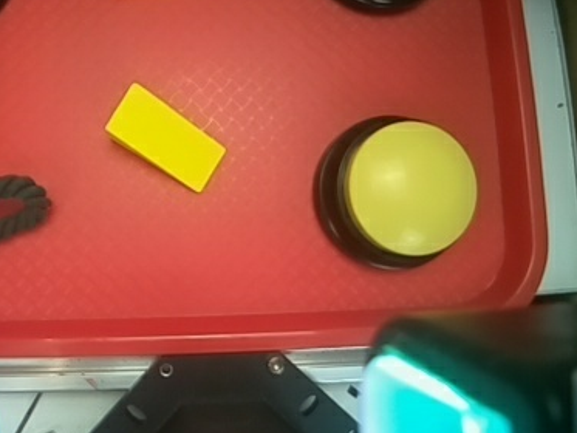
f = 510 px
1. Locate the red tray with one point.
column 178, row 283
2. Is a yellow wedge block in the frame? True or false?
True
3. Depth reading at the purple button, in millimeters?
Purple button not visible
